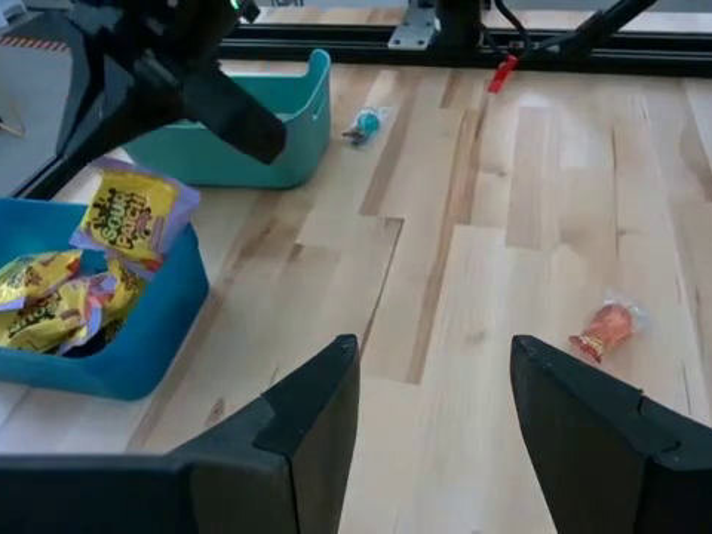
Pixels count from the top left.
Input: At what distance from the camera does the spot at [386, 405] appear? In inches, please.
Output: 12.1in
Input: distance from camera to the spot at [537, 40]? In inches, please.
Output: 22.6in
Input: How far is the spot at [205, 58] from me, looking through this camera? In inches, please.
Output: 11.3in
Input: Calculate the distance from the spot at [675, 58] to the spot at [537, 40]. In inches, please.
Output: 6.1in
Input: in the picture how much farther away the spot at [513, 51] is than the spot at [353, 353]
In inches, please.
Output: 18.3in
Input: what depth is the spot at [675, 58] at
In inches, please.
Output: 20.1in
Input: does the spot at [162, 285] exceed 19in in distance from the camera
Output: No
